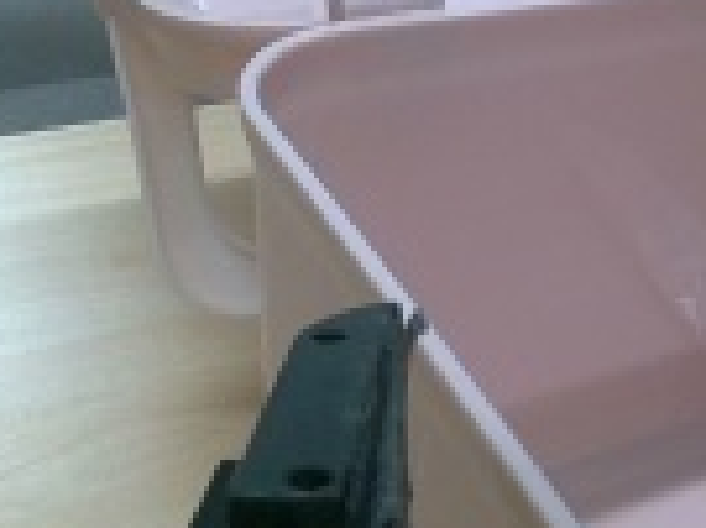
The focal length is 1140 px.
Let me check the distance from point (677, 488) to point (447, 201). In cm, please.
Approximately 10.4 centimetres
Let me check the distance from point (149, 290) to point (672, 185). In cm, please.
Approximately 16.4 centimetres
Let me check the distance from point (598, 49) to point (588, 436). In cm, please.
Approximately 10.3 centimetres
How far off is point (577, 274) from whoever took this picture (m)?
Approximately 0.245 metres
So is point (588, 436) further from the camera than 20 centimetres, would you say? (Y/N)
Y
